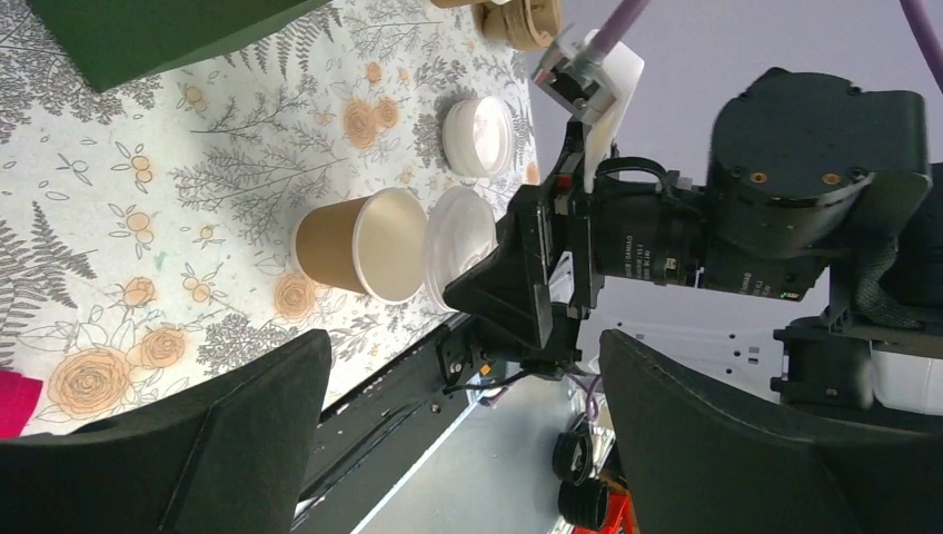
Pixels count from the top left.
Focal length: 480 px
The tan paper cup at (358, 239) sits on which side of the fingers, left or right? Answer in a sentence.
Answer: From the hand's current position, the tan paper cup at (358, 239) is to the left.
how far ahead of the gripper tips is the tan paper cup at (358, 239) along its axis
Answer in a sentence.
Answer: Looking down the gripper's axis, the fingertips are behind the tan paper cup at (358, 239) by 14.3 centimetres.
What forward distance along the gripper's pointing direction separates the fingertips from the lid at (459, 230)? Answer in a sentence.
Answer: Only counting the approach direction, the lid at (459, 230) is forward of the fingertip plane by 15.2 centimetres.
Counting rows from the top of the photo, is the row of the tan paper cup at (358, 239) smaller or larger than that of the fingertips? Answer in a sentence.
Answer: The row number is smaller for the tan paper cup at (358, 239).
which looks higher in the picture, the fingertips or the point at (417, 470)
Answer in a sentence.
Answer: The fingertips are higher in the picture.
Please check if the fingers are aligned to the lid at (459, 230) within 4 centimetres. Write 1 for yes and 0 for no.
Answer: 0
